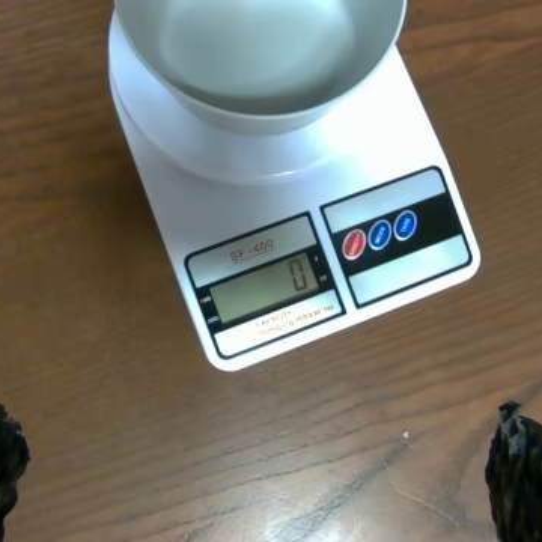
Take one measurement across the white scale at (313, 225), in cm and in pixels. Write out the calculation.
Physical span ≈ 14.9 cm
Edges: (150, 203), (420, 103)
Span in pixels = √((420 - 150)² + (203 - 103)²) = 288 px
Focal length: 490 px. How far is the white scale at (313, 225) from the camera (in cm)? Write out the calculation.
Distance from the camera = focal length · physical span / span in pixels = 490 · 14.9 / 288 = 25.4 cm
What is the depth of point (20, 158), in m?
0.266
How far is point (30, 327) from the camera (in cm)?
25.3
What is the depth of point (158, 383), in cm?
25.2
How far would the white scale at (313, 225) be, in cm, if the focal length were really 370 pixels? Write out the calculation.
Distance from the camera = focal length · physical span / span in pixels = 370 · 14.9 / 288 = 19.1 cm
